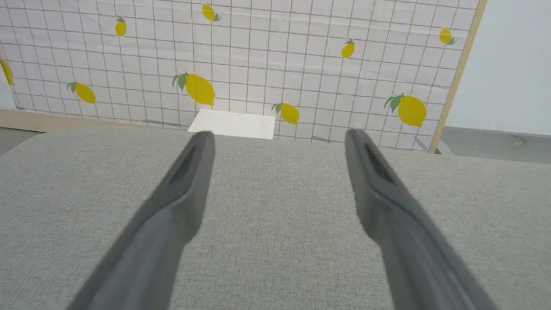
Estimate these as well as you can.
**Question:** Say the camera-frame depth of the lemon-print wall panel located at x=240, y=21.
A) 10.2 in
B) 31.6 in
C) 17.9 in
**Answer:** B) 31.6 in

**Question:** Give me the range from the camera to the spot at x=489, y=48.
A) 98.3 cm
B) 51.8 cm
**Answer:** A) 98.3 cm

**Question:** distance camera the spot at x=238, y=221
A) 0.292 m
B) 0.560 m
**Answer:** A) 0.292 m

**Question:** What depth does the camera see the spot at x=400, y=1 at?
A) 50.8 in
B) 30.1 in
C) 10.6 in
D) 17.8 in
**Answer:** B) 30.1 in

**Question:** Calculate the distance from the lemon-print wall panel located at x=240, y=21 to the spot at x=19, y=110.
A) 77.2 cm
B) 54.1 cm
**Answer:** A) 77.2 cm

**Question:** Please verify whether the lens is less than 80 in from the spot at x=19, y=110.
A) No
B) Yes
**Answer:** B) Yes

